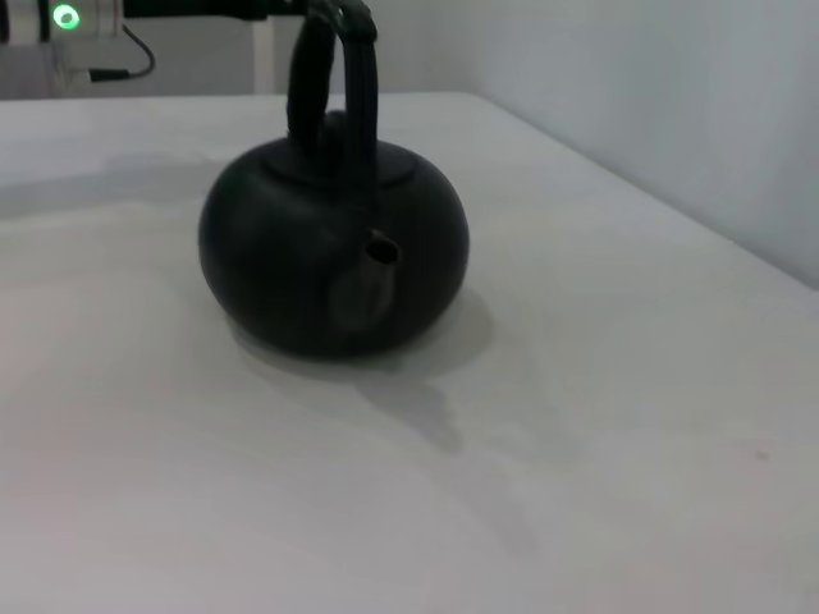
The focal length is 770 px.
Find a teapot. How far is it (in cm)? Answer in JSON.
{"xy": [335, 262], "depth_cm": 32.1}
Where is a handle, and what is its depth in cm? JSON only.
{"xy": [362, 109], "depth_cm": 31.8}
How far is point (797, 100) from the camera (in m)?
0.477
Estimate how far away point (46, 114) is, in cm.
65.6
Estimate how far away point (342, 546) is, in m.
0.271
